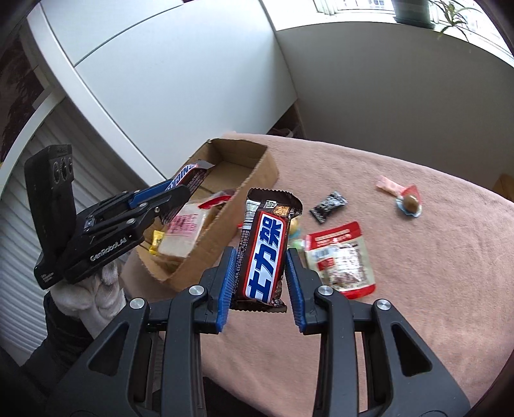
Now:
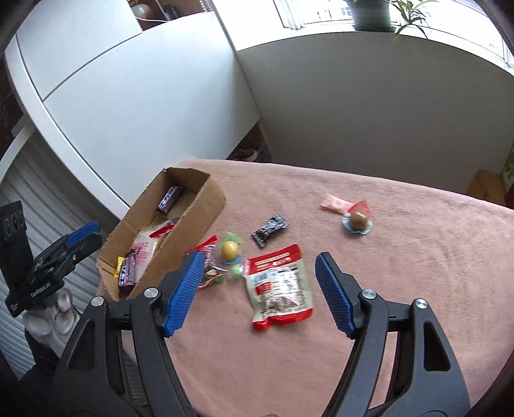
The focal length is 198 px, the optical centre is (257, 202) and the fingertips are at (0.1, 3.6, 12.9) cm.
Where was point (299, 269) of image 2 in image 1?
[360, 246]
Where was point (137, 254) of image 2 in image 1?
[182, 226]
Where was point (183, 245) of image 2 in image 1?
[236, 218]
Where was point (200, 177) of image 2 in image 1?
[254, 149]
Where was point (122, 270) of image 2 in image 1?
[161, 244]
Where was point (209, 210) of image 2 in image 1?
[265, 183]
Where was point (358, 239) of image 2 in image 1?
[410, 221]
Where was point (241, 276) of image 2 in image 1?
[301, 251]
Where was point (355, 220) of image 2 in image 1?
[408, 203]
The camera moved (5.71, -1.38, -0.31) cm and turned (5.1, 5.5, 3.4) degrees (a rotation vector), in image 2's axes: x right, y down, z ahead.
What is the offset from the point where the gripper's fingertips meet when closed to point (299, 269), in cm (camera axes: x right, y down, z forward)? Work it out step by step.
Same point in image 1: (360, 246)
Lens distortion: too large to triangulate
Estimated depth ≈ 22.3 cm
Right of the camera ≈ 5.1 cm
Down from the camera ≈ 8.0 cm
Offset = (right, down, depth) − fingertips = (5.1, 8.0, 22.3) − (0.1, 3.6, 12.9) = (5.0, 4.4, 9.4) cm
Between the fingers? no
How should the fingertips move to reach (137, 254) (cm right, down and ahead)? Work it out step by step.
Same point in image 1: (182, 226)
Lens distortion: too large to triangulate
Estimated depth ≈ 27.1 cm
Right of the camera ≈ -19.3 cm
Down from the camera ≈ 8.5 cm
Offset = (right, down, depth) − fingertips = (-19.3, 8.5, 27.1) − (0.1, 3.6, 12.9) = (-19.4, 4.9, 14.2) cm
Between the fingers? no
